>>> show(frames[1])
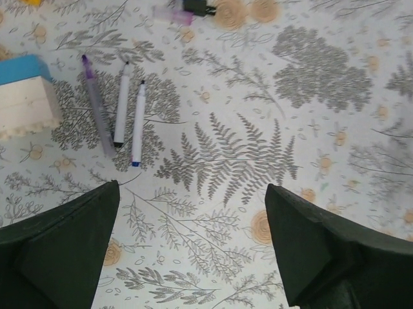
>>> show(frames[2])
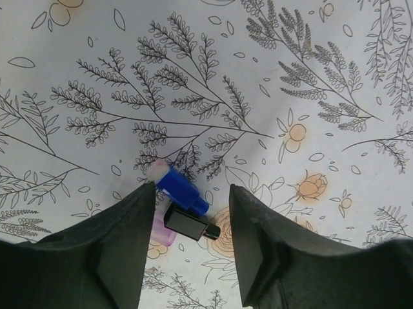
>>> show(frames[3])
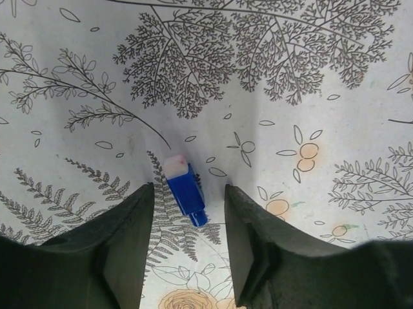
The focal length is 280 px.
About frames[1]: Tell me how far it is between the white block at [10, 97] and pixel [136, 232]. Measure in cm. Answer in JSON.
{"value_cm": 17.1}
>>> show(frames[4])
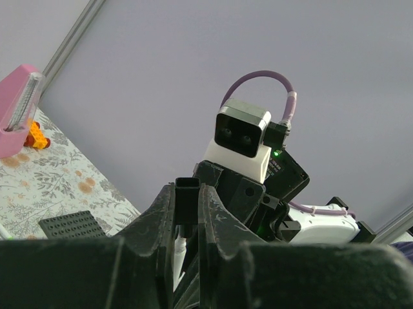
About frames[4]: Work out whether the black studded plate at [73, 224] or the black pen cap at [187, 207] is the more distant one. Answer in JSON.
{"value": "black studded plate"}
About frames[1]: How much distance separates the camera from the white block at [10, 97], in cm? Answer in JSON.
{"value_cm": 23.0}
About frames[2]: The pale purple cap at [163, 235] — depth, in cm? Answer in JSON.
{"value_cm": 15.5}
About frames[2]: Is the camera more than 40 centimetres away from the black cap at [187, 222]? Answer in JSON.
{"value": false}
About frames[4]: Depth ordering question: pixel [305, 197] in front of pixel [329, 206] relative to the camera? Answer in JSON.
{"value": false}
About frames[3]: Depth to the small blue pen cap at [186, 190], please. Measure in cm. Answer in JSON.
{"value_cm": 14.4}
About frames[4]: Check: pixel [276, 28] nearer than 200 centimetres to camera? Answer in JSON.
{"value": true}
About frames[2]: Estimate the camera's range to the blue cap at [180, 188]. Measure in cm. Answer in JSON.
{"value_cm": 15.1}
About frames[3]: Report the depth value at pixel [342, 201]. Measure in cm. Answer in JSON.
{"value_cm": 15.7}
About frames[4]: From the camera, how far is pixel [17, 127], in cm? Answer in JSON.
{"value_cm": 57.9}
